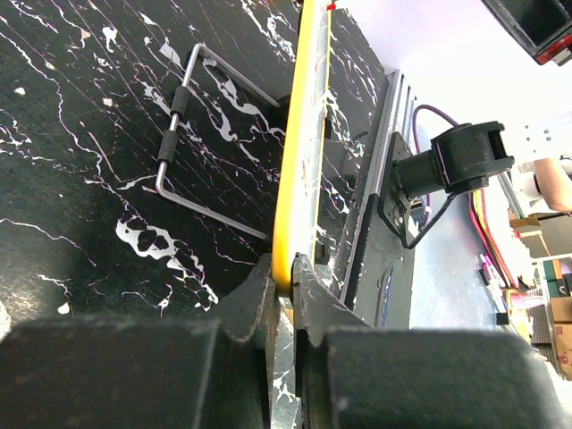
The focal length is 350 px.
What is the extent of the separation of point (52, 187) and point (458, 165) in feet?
1.454

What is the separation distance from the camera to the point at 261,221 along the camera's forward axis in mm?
314

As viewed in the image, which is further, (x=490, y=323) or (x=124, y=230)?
(x=490, y=323)

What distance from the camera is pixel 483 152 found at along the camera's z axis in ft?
1.446

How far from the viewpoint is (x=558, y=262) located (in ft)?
11.625

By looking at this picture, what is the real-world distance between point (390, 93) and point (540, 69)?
311 millimetres

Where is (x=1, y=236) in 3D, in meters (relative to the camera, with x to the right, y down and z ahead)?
(-0.144, 0.009, 0.173)

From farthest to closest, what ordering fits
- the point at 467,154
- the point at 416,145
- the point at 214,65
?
1. the point at 416,145
2. the point at 467,154
3. the point at 214,65

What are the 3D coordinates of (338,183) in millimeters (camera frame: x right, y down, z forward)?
(63, -42, 431)

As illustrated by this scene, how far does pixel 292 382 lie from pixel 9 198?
23.8 centimetres

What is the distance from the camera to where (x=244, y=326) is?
0.078m

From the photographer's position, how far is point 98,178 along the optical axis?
0.217 meters

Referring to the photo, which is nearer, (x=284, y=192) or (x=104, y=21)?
(x=284, y=192)

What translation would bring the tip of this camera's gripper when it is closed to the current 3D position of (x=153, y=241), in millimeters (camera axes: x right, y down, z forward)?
(-88, -3, 84)

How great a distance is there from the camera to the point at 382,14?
0.638 m

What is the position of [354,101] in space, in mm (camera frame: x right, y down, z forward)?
(101, -176, 524)

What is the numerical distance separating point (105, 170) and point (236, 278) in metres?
0.122

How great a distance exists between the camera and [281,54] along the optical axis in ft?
1.344

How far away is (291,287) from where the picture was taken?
11.8 cm

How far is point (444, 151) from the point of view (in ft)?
1.536

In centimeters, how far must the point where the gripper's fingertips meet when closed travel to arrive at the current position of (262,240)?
16.0

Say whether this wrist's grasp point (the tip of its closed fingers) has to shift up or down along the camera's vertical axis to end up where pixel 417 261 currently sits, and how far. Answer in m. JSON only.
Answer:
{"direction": "down", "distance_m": 0.048}

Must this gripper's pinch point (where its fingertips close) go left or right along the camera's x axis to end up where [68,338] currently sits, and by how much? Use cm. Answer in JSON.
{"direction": "left", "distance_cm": 1.9}

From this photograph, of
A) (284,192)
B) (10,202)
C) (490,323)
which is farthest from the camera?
(490,323)

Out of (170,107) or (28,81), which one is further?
(170,107)

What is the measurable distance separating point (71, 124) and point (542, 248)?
177.70 inches

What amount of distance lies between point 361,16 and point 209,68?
1.495ft
